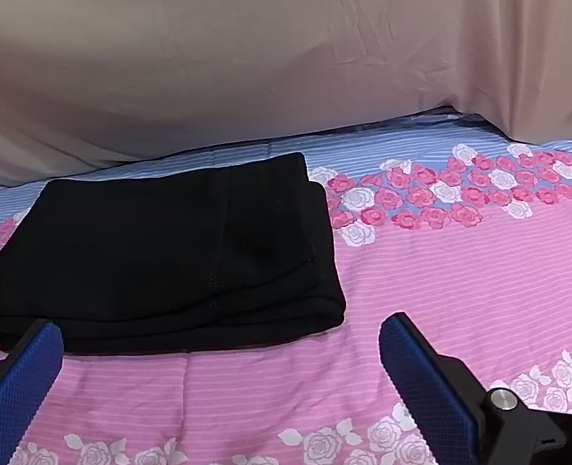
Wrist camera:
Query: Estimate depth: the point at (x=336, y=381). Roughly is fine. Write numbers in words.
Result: Twenty-five centimetres.
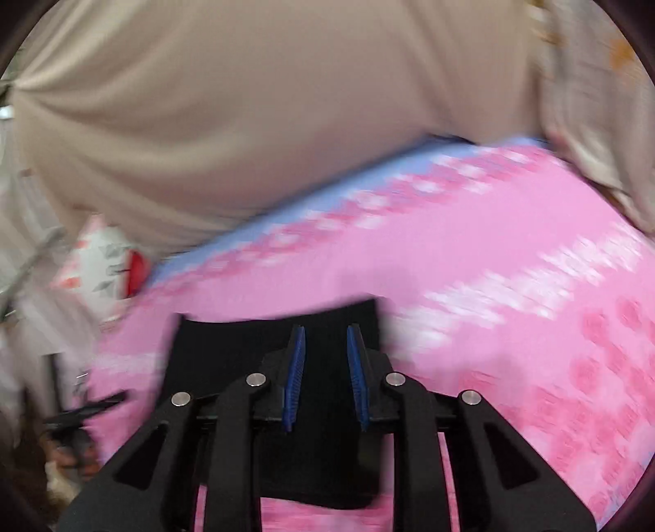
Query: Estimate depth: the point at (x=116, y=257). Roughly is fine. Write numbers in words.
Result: Sixty-six centimetres.
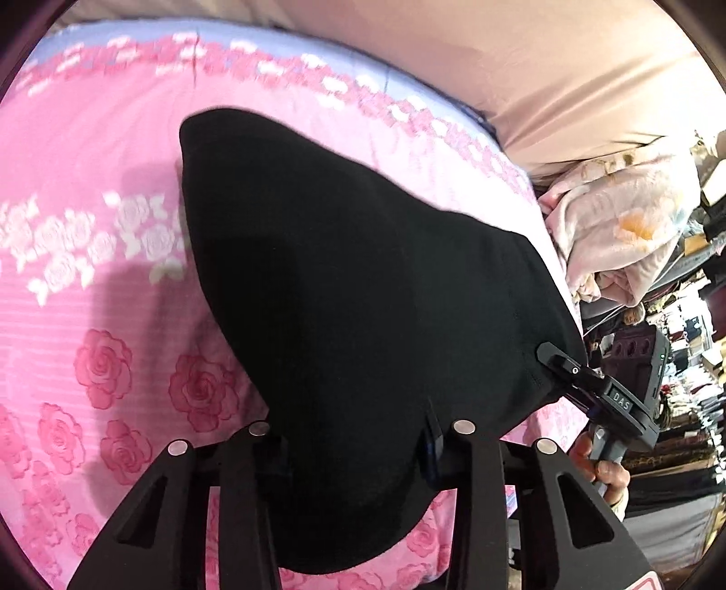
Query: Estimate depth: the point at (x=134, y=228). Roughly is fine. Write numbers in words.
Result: Twelve centimetres.
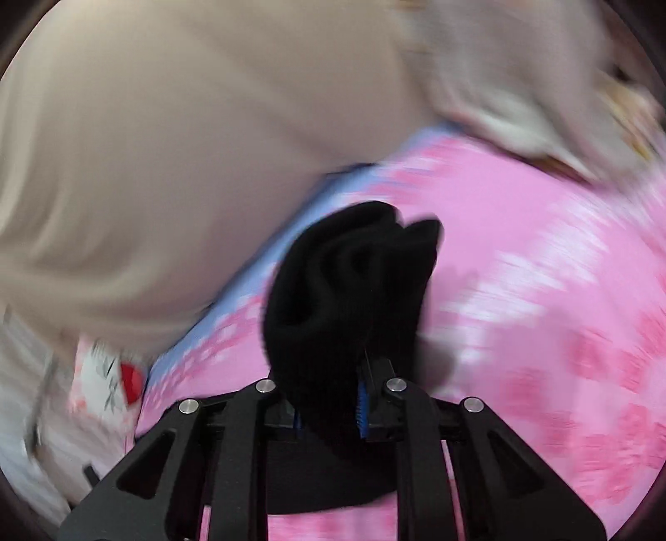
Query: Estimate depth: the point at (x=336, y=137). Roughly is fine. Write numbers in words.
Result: Thirty-nine centimetres.
